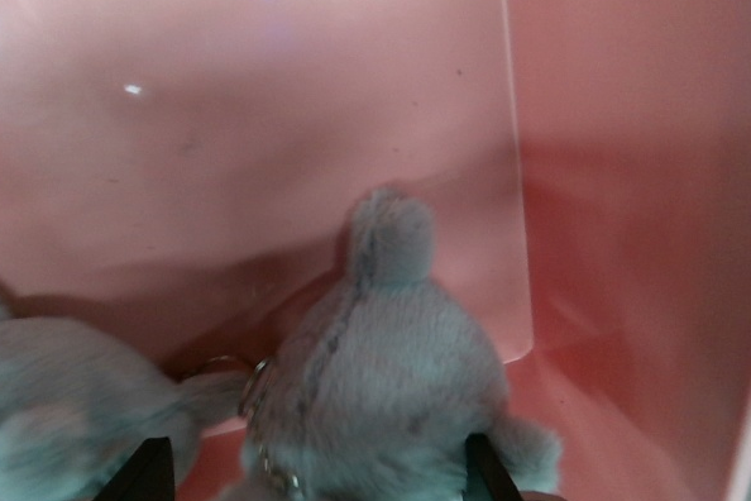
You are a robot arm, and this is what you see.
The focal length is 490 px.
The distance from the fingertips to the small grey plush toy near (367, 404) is 3.1 cm.
